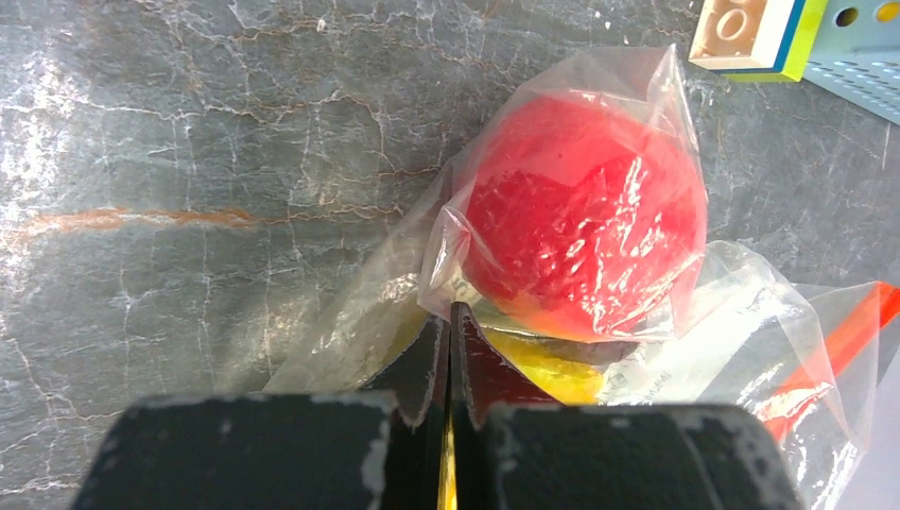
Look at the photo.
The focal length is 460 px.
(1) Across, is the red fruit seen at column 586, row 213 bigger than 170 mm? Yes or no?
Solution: No
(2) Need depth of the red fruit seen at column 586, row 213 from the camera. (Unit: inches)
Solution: About 5 in
